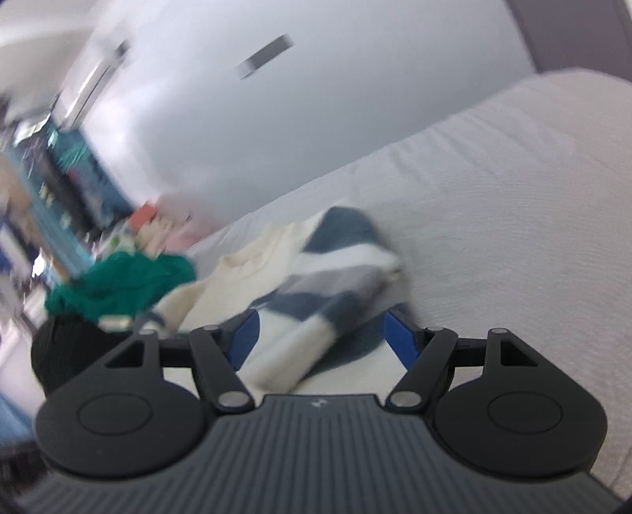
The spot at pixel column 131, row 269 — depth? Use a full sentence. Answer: In this image, the depth of the spot at pixel column 131, row 269 is roughly 23.6 inches.
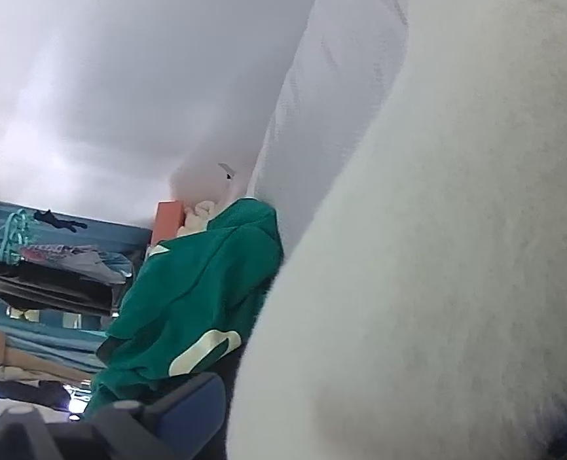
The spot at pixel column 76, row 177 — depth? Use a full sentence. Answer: In this image, the depth of the spot at pixel column 76, row 177 is roughly 88.9 inches.
